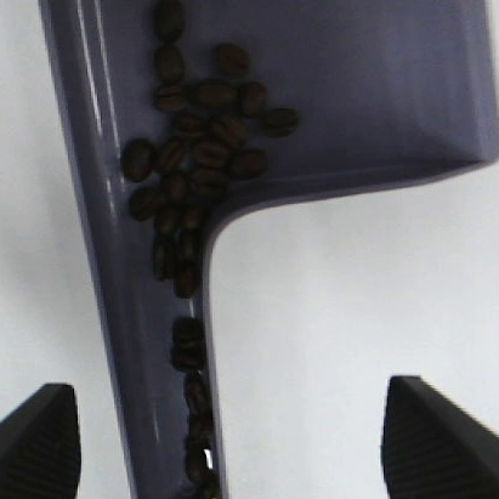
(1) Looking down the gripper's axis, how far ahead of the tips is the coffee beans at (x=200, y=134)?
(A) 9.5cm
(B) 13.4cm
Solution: (A)
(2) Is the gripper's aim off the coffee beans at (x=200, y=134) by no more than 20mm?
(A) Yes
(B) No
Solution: (B)
